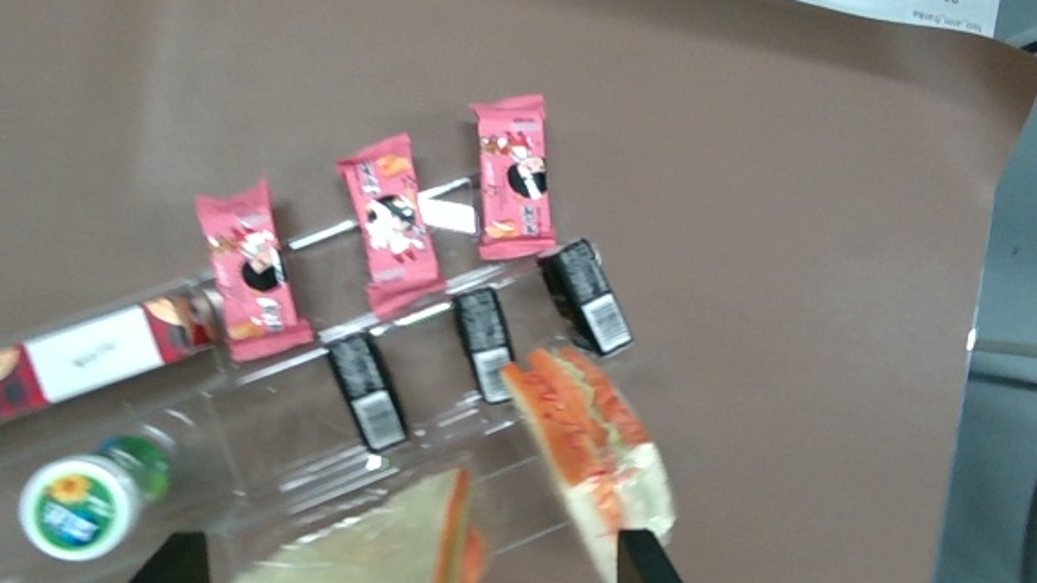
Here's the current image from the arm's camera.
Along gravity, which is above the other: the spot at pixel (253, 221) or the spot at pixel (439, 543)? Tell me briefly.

The spot at pixel (439, 543) is higher.

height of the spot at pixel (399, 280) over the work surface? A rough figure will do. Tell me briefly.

Its height is 6 cm.

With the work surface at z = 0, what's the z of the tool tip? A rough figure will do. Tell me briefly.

I'd estimate 42 cm.

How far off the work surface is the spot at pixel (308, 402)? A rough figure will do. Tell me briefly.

Its height is 0 cm.

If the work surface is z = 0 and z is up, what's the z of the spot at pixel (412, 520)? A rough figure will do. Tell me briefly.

Its height is 19 cm.

